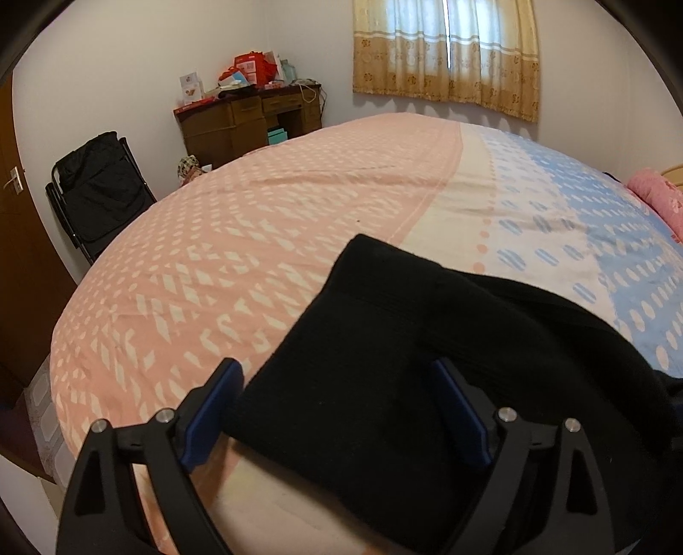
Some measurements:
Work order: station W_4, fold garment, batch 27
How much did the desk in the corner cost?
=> The photo can't tell me what the desk cost.
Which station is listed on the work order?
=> The work order lists station W_4.
Looking at this photo, is the surface at x=524, y=413 farther from the camera than the bed @ x=256, y=235?
=> No
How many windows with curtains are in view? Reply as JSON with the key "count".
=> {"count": 1}
Need depth of the cluttered wooden desk @ x=248, y=120 from the camera. Measure in inches.
=> 54.2 in
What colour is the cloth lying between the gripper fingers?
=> The cloth is black.
